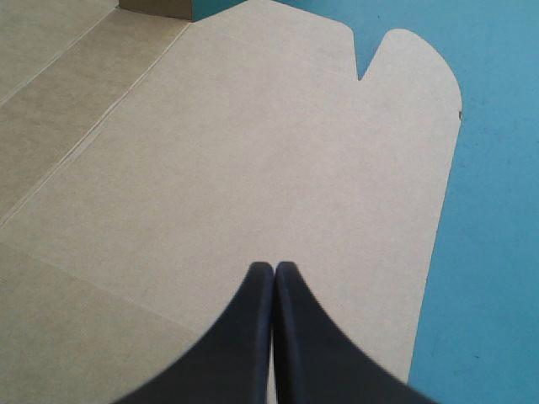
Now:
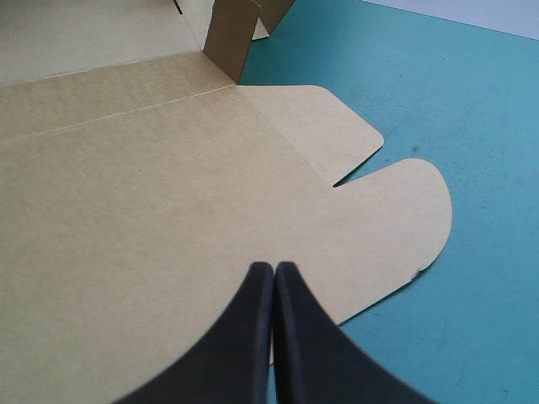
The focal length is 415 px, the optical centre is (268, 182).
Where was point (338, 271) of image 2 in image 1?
[314, 247]
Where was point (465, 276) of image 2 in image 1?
[441, 241]
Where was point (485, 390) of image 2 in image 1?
[458, 358]
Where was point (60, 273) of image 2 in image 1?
[25, 273]
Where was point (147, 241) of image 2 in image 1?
[115, 231]
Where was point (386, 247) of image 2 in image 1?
[362, 217]
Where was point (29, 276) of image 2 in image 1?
out of view
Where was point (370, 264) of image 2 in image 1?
[346, 237]
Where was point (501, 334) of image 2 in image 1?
[475, 300]
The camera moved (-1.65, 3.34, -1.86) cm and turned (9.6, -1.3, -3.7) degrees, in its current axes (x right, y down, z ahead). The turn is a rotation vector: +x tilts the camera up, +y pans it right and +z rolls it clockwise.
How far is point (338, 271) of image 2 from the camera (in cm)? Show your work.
Same point in image 1: (314, 247)
Lens distortion: small
Corrected for the turn = (314, 247) rotated by (-9.6, 1.3, 3.7) degrees = (319, 324)
Disparity in y = 324 - 271 = 53 px
Pixels from centre = 324 - 182 = 142 px
Depth = (focal length · move down - pixels from centre · move ahead) / disparity = (415 · 3.34 - 142 · (-1.86)) / 53 = (1386.1 - (-264.12)) / 53 = 1650.22 / 53 = 31.1 cm
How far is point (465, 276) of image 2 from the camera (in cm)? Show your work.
Same point in image 1: (441, 241)
Lens distortion: small
Corrected for the turn = (441, 241) rotated by (-9.6, 1.3, 3.7) degrees = (453, 327)
Disparity in y = 327 - 276 = 51 px
Pixels from centre = 327 - 182 = 145 px
Depth = (focal length · move down - pixels from centre · move ahead) / disparity = (415 · 3.34 - 145 · (-1.86)) / 51 = (1386.1 - (-269.7)) / 51 = 1655.8 / 51 = 32.5 cm
